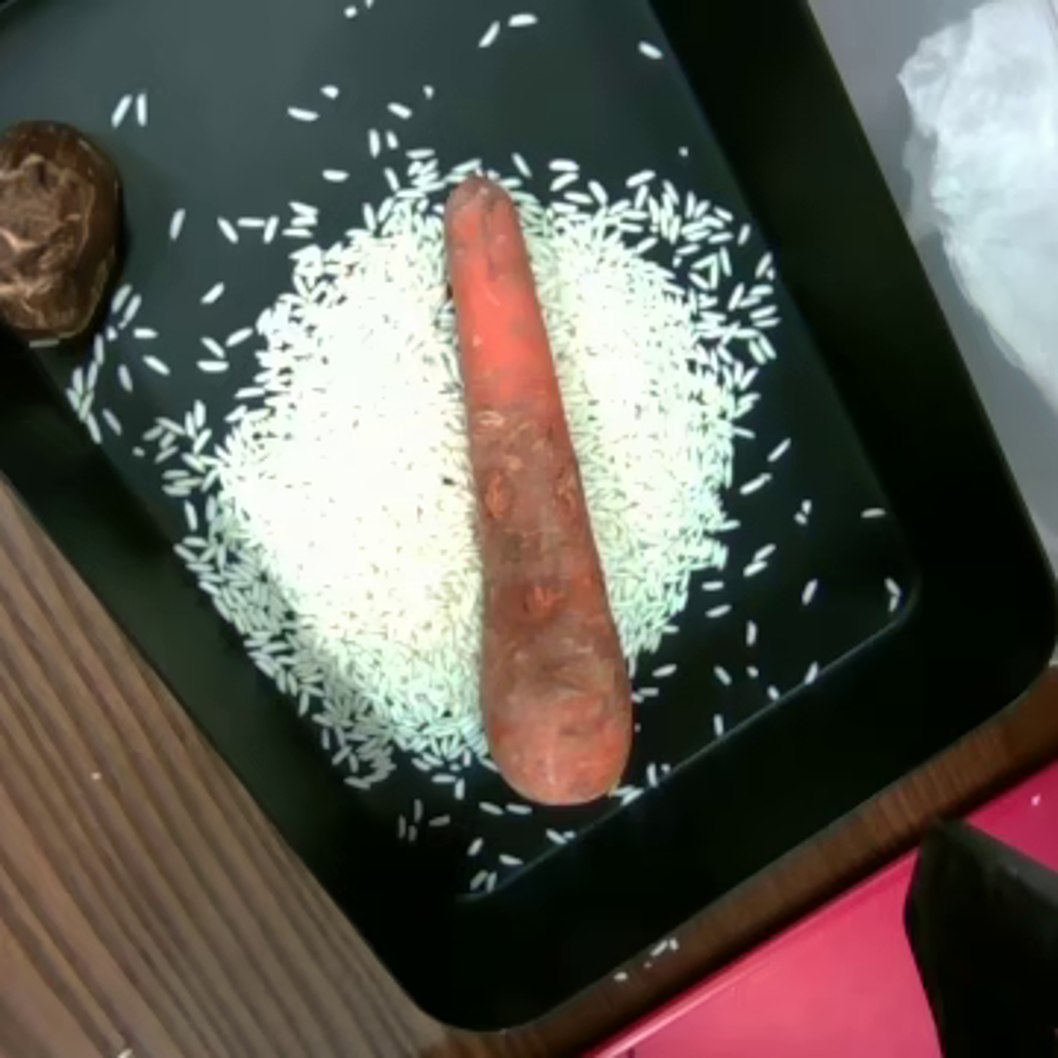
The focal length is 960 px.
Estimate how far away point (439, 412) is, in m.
0.23
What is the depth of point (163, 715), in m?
0.24
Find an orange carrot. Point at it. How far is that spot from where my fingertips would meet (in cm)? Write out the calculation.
Where the fingertips would meet: pixel (444, 869), depth ≈ 9.5 cm
Orange carrot: pixel (553, 671), depth ≈ 21.8 cm
Forward = object depth − fingertip depth = 21.8 − 9.5 = 12.3 cm
Right of the fingertips ≈ 2.4 cm
Down from the fingertips ≈ -0.2 cm
Total distance = √(forward² + right² + down²) = √(12.3² + 2.4² + (-0.2)²) = 12.5 cm
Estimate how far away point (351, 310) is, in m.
0.23
